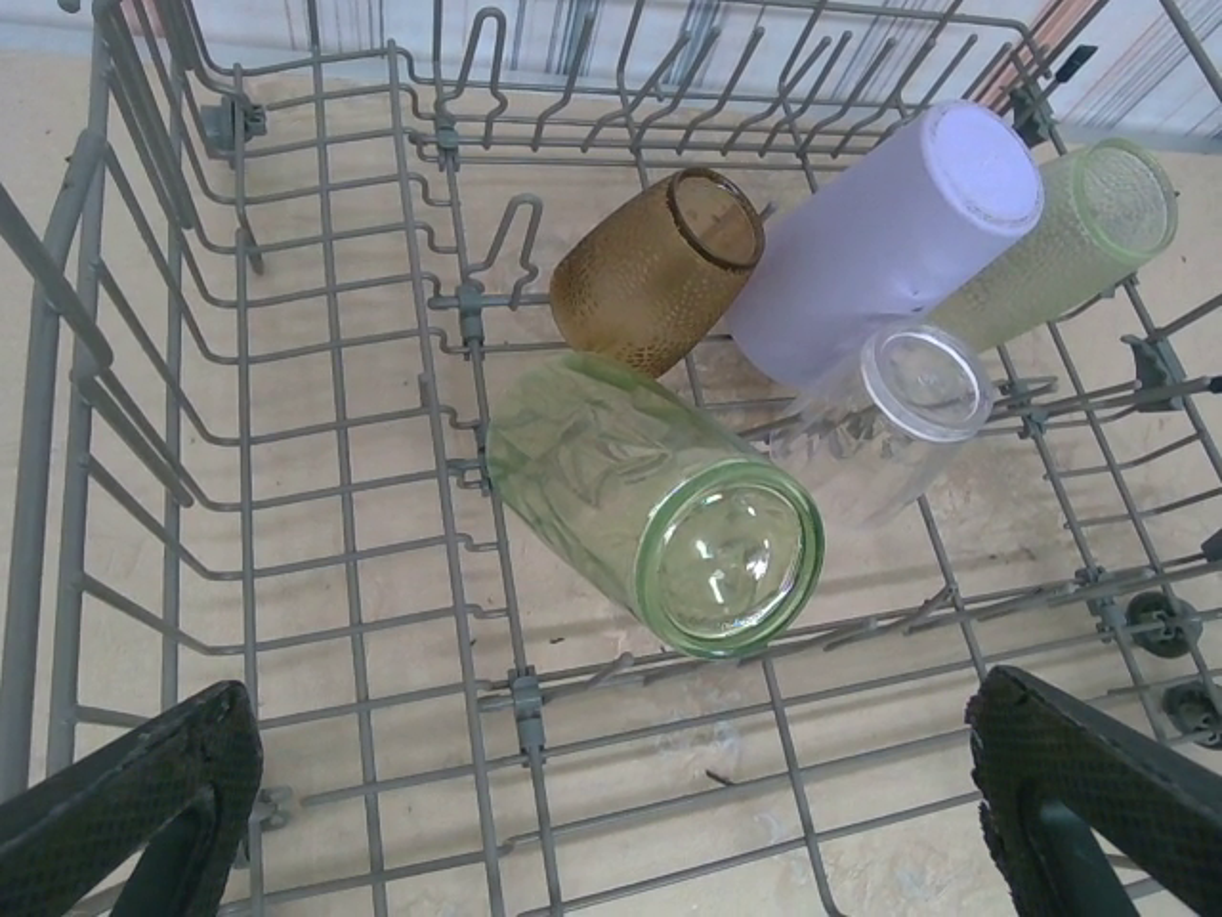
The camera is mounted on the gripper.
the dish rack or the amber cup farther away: The dish rack
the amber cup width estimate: 6.4 cm
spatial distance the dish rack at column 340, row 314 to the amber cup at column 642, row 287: 17.2 cm
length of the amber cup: 9.6 cm
